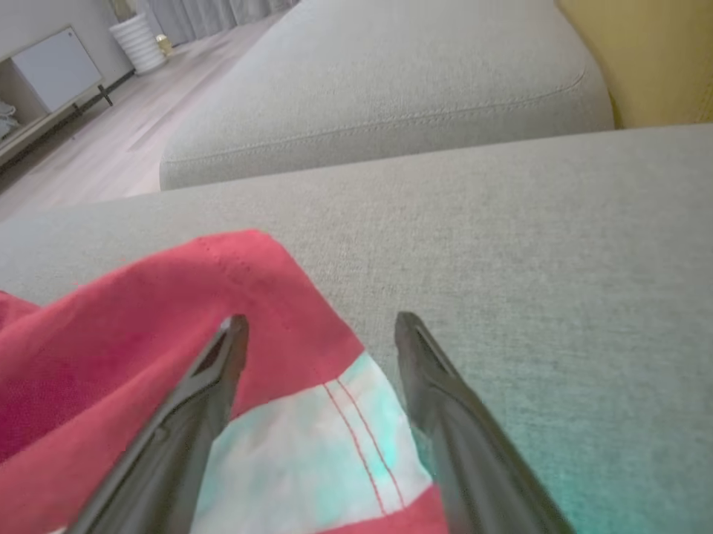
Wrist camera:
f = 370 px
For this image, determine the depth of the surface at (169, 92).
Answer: About 86.7 inches
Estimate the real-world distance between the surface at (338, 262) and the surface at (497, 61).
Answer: About 13.3 inches
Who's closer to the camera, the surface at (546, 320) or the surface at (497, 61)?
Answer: The surface at (546, 320)
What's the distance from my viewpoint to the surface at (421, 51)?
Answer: About 17.2 inches
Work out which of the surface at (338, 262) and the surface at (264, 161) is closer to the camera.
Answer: The surface at (338, 262)
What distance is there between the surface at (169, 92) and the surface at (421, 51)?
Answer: About 90.6 inches
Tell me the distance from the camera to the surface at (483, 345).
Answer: About 5.1 inches
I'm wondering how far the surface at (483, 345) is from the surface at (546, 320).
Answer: About 0.9 inches
